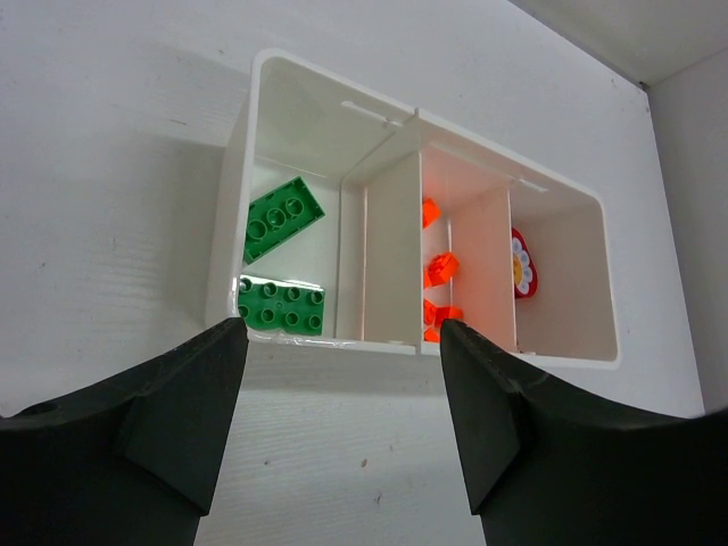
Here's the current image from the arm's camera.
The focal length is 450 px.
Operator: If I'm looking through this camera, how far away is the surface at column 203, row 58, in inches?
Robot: 11.5 inches
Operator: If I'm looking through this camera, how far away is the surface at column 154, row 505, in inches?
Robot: 3.3 inches
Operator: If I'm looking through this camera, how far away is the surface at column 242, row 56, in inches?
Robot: 12.1 inches
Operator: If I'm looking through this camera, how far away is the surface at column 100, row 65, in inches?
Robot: 10.0 inches
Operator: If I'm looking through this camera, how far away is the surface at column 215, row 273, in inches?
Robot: 9.3 inches
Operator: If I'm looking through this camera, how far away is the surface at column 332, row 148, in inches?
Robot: 11.4 inches
